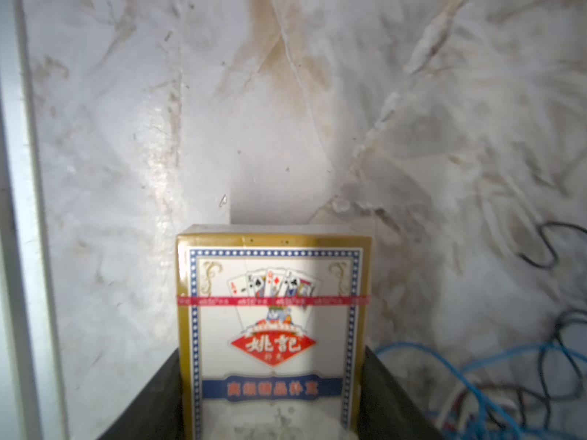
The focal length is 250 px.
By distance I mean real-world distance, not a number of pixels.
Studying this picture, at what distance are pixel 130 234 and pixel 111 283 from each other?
24 millimetres

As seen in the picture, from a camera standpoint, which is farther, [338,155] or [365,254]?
[338,155]

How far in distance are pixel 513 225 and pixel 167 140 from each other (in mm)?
176

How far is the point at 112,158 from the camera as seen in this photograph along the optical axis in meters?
0.103

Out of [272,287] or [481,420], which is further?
[481,420]

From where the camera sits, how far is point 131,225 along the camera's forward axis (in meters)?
0.108

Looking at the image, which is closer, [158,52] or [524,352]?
[158,52]

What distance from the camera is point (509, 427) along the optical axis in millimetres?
155

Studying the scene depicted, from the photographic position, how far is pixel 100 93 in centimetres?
9.9

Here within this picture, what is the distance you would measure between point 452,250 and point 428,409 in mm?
86

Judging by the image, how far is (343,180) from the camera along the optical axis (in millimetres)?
121

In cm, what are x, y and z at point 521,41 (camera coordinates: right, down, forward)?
(10.6, -7.8, 12.4)

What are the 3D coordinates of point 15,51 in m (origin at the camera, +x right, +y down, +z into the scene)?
(-0.115, -0.065, 0.092)

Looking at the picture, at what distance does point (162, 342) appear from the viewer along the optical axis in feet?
0.387

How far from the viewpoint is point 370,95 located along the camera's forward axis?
0.117 metres

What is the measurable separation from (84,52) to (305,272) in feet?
0.406

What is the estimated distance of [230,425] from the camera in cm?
7.9
